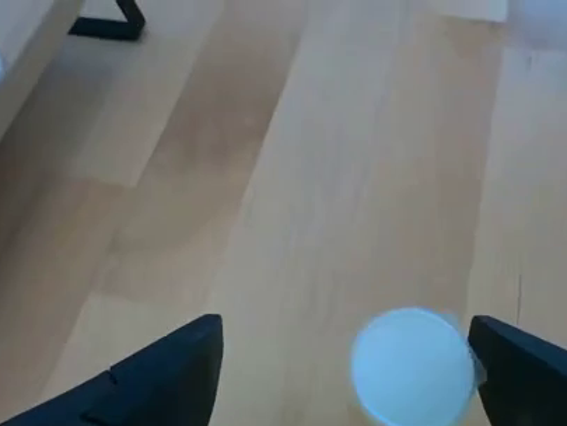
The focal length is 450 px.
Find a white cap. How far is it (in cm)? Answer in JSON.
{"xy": [410, 356], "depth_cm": 9.6}
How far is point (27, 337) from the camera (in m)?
0.173
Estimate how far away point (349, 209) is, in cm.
18.2
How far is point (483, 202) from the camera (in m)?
0.178
